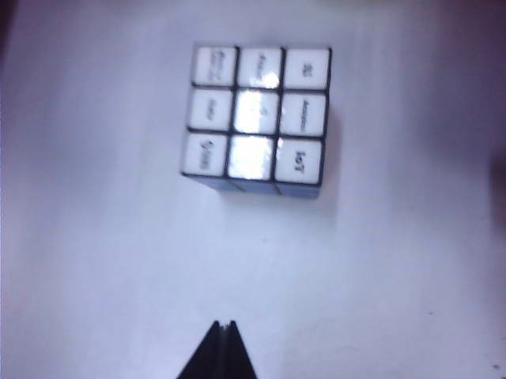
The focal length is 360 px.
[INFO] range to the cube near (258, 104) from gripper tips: 89 mm
